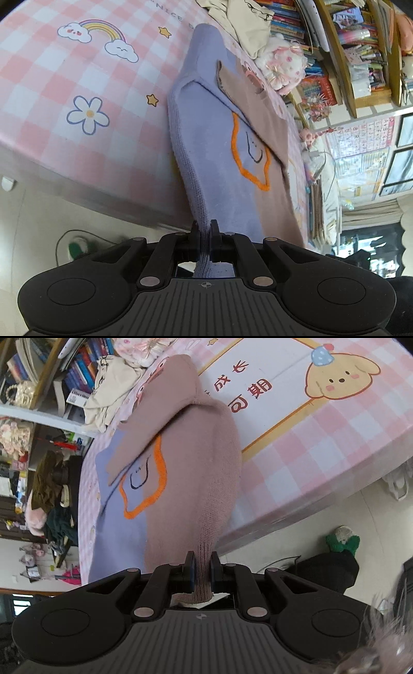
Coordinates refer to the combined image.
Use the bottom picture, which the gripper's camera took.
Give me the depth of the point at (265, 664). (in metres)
0.035 m
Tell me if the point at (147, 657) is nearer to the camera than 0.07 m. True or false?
true
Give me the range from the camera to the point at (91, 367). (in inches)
17.9 in
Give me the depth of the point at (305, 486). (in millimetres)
149 mm
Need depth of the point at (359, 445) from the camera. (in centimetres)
11.5 cm
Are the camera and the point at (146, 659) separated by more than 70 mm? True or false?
false
